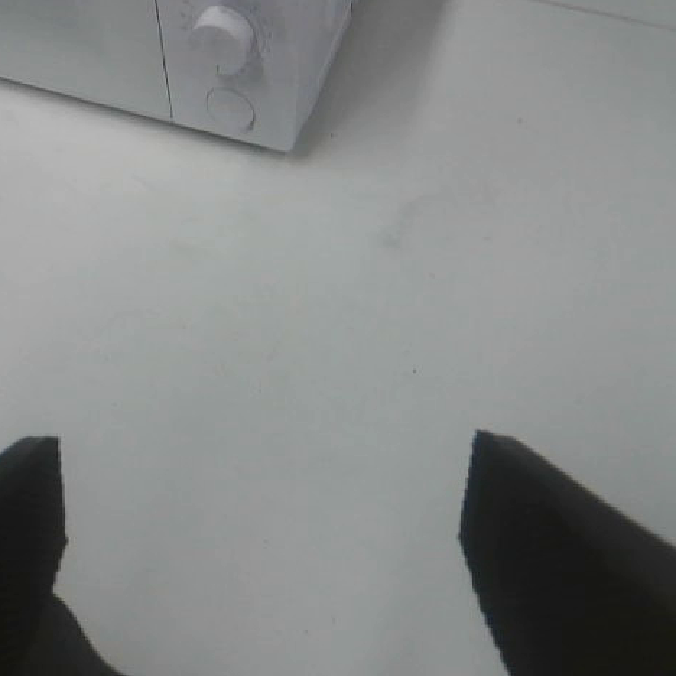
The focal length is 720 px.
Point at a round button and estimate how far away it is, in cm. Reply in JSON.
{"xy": [224, 33], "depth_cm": 42.6}
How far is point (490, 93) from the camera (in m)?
0.57
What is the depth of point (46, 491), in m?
0.11
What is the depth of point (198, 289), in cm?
48.1
